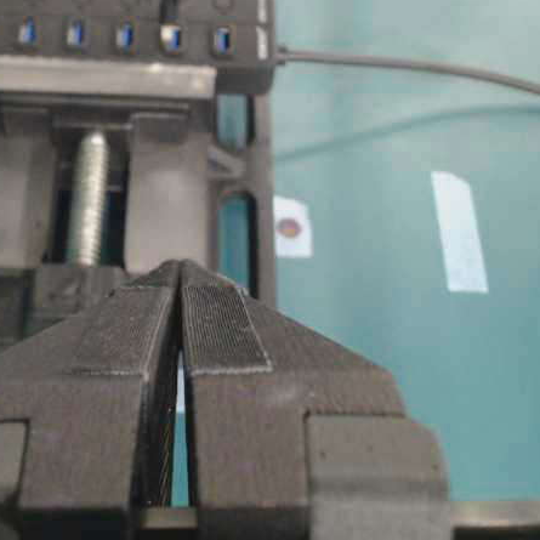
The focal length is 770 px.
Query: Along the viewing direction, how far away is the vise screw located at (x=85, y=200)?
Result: 29.3 centimetres or so.
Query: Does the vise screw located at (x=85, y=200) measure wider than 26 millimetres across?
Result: no
